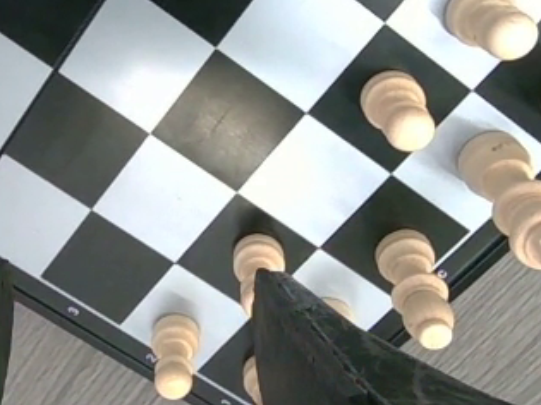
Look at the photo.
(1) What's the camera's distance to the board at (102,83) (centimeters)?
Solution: approx. 20.4 cm
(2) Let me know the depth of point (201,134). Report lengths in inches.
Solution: approx. 8.4 in
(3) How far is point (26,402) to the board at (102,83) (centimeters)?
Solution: approx. 14.3 cm
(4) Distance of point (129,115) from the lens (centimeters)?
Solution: approx. 20.9 cm
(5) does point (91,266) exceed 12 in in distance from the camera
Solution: nope
